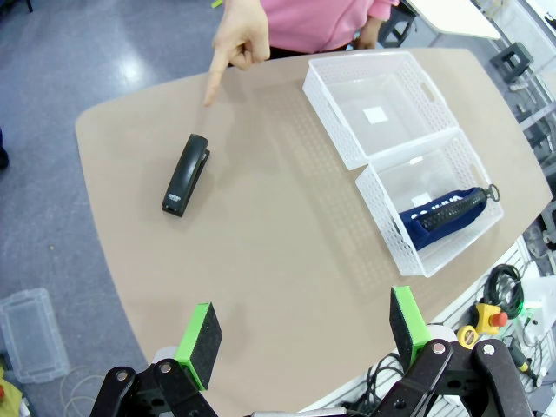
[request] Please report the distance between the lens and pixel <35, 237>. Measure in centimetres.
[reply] 114.0 cm
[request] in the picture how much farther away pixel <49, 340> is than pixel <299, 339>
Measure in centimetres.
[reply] 57.1 cm
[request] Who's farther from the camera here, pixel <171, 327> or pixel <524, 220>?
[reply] pixel <524, 220>
